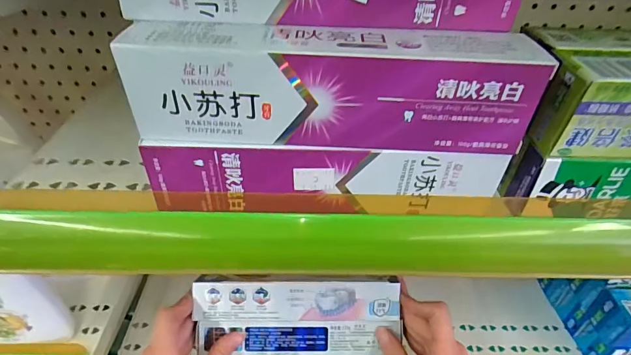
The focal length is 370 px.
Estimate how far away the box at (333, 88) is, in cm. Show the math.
Endpoints: (113, 57), (556, 71)
True size ≈ 22.9 cm
Apparent size = √((556 − 113)² + (71 − 57)²) = 443 px
Depth = focal length × true size / apparent size = 370 × 22.9 / 443 = 19.1 cm
